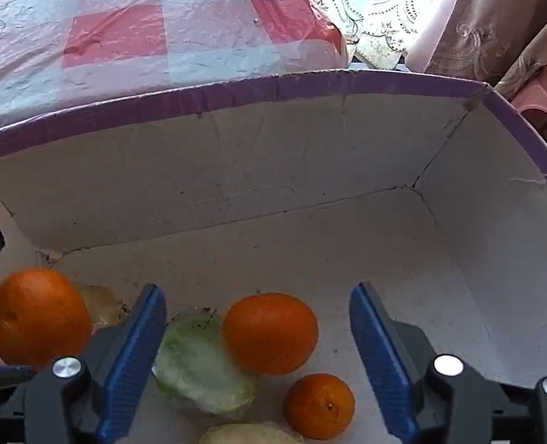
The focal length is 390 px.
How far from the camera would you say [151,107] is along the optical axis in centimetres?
15.7

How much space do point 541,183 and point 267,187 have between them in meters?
0.17

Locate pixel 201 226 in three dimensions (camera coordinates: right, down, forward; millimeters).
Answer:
(-48, 3, 253)

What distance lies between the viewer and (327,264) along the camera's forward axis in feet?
0.84

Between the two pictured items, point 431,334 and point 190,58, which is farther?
point 431,334

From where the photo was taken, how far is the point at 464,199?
0.839ft

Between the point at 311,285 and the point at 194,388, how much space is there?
10.5cm

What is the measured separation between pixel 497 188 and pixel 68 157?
25.4 centimetres

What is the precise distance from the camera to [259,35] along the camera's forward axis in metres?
0.20

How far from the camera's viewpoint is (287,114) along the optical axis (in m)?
0.19

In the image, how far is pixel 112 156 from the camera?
16.9 cm

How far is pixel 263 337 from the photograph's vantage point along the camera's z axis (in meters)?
0.17

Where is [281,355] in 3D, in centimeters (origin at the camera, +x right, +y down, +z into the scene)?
(0.4, 6.1, 16.8)

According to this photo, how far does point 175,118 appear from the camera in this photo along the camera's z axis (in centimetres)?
16.5

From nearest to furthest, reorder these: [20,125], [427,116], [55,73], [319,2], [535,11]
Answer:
1. [20,125]
2. [55,73]
3. [427,116]
4. [535,11]
5. [319,2]

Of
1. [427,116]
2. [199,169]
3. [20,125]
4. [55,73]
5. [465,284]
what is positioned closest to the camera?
[20,125]

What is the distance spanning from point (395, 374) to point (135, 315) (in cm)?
6.7

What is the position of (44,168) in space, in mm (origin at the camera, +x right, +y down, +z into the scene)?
(-107, -24, 156)

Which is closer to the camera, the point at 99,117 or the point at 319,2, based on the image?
the point at 99,117

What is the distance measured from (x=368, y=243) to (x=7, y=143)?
9.10 inches

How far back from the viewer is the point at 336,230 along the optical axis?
271 mm

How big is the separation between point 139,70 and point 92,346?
13.4cm

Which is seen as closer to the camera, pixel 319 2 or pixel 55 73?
pixel 55 73
